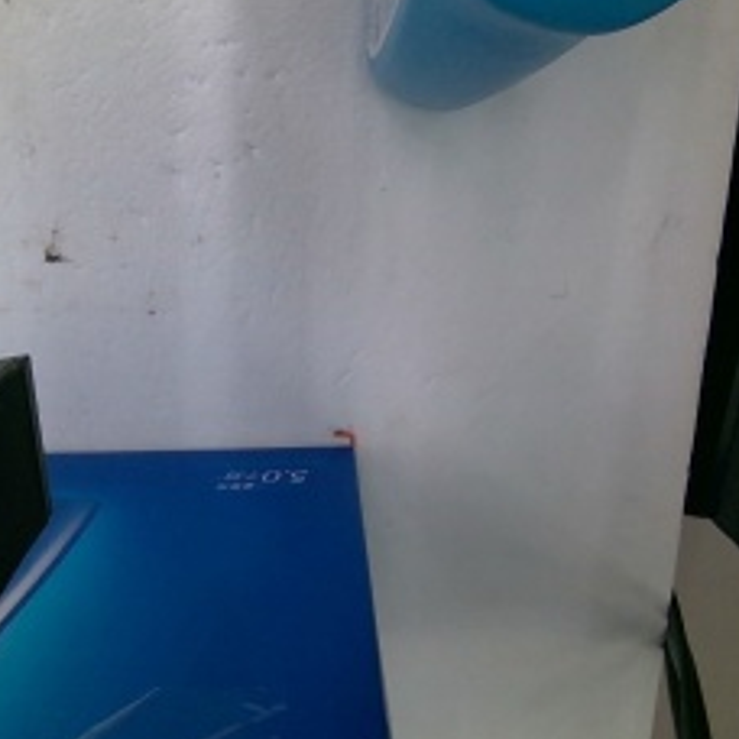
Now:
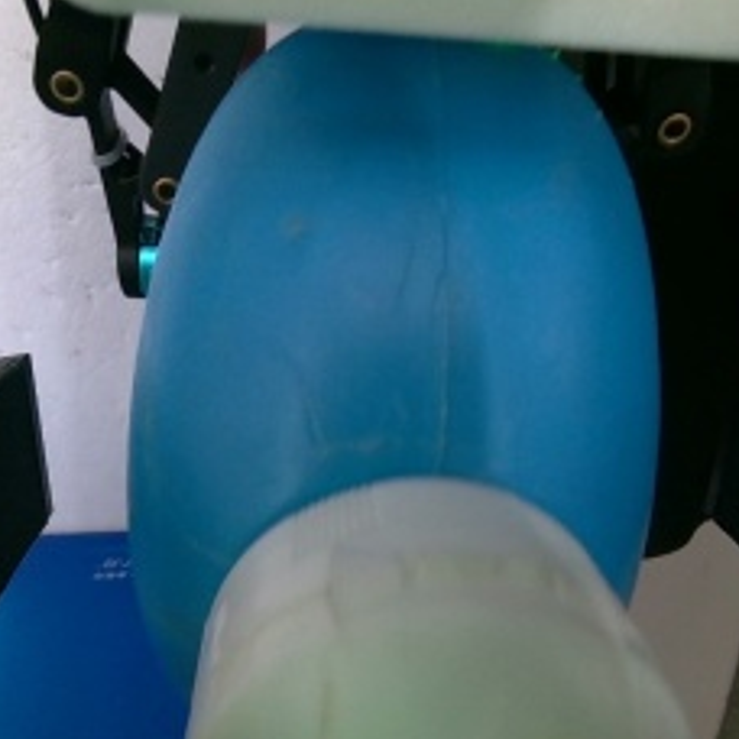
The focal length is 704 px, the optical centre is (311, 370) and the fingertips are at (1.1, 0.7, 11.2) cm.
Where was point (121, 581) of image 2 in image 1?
[247, 493]
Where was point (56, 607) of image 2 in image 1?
[171, 515]
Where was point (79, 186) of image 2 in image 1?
[213, 45]
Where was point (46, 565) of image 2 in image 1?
[159, 478]
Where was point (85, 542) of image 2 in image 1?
[200, 457]
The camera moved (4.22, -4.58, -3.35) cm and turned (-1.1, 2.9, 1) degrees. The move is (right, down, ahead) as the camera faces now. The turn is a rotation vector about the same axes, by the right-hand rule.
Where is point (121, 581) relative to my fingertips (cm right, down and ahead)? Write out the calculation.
In image 1: (247, 493)
Lens distortion: small
Without the rotation = (247, 493) rotated by (1.1, -2.9, -1) degrees = (213, 481)
Parallax in y = 481 - 581 = -100 px
Pixels from centre = 481 - 370 = 111 px
Depth = (focal length * move down - pixels from centre * move ahead) / parallax = (704 * (-4.58) - 111 * (-3.35)) / (-100) = (-3224.32 - (-371.85)) / (-100) = -2852.47 / (-100) = 28.5 cm
Right of the camera = (x - centre x) * depth / focal length = (121 - 311) * 28.5 / 704 = -7.7 cm
Down from the camera = (y - centre y) * depth / focal length = (581 - 370) * 28.5 / 704 = 8.5 cm
From the fingertips = (right, down, depth) - fingertips = (-7.7, 8.5, 28.5) - (1.1, 0.7, 11.2) = (-8.8, 7.8, 17.3) cm
Between the fingers? no
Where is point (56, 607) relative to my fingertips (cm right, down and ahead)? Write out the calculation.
In image 1: (171, 515)
Lens distortion: small
Without the rotation = (171, 515) rotated by (1.1, -2.9, -1) degrees = (137, 505)
Parallax in y = 505 - 607 = -102 px
Pixels from centre = 505 - 370 = 135 px
Depth = (focal length * move down - pixels from centre * move ahead) / parallax = (704 * (-4.58) - 135 * (-3.35)) / (-102) = (-3224.32 - (-452.25)) / (-102) = -2772.07 / (-102) = 27.2 cm
Right of the camera = (x - centre x) * depth / focal length = (56 - 311) * 27.2 / 704 = -9.9 cm
Down from the camera = (y - centre y) * depth / focal length = (607 - 370) * 27.2 / 704 = 9.2 cm
From the fingertips = (right, down, depth) - fingertips = (-9.9, 9.2, 27.2) - (1.1, 0.7, 11.2) = (-11.0, 8.5, 16.0) cm
Between the fingers? no
